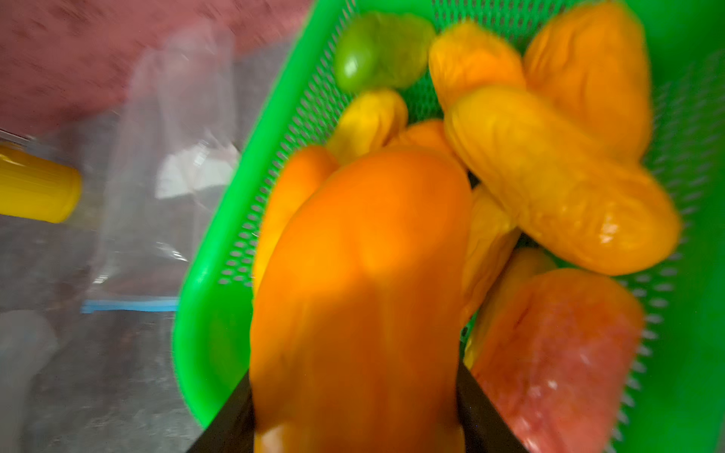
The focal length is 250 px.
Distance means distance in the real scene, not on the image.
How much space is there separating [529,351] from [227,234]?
0.629 ft

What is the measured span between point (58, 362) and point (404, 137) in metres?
0.53

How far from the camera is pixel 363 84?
20.1 centimetres

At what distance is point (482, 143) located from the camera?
13.6 cm

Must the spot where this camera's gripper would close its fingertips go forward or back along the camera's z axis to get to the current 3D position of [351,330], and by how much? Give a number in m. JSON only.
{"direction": "back", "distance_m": 0.033}

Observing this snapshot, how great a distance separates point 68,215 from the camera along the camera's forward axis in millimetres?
415

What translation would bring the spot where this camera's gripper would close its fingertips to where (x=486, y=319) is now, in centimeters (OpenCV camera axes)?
(8.0, 0.6, 6.3)

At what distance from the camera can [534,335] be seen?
0.379ft

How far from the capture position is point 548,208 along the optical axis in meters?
0.12

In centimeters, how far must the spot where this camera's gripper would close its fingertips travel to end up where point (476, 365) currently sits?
7.5

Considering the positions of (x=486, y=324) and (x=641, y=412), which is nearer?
(x=641, y=412)

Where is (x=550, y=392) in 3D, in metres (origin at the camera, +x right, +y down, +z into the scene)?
(0.080, 0.066, 0.106)

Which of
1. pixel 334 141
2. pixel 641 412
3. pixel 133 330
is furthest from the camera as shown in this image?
pixel 133 330

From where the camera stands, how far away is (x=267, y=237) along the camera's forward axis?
6.48 inches

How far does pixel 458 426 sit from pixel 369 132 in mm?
186

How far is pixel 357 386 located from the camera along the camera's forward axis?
0.06m

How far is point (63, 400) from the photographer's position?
1.093 ft

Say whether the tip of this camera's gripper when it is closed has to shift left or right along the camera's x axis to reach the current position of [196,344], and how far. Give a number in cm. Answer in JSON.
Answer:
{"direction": "left", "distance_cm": 11.2}

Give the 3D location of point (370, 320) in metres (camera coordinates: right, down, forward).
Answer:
(0.003, 0.022, 0.062)

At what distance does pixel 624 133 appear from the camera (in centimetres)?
14.3

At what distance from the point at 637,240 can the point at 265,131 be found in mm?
217

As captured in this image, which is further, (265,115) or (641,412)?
(265,115)

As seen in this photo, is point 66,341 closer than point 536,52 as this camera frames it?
No

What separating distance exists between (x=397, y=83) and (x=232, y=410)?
9.04 inches

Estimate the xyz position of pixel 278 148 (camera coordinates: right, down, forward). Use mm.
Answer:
(-61, -52, 194)

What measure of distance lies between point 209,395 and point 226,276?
0.07m

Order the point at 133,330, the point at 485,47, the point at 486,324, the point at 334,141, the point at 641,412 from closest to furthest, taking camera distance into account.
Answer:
the point at 641,412 < the point at 486,324 < the point at 485,47 < the point at 334,141 < the point at 133,330
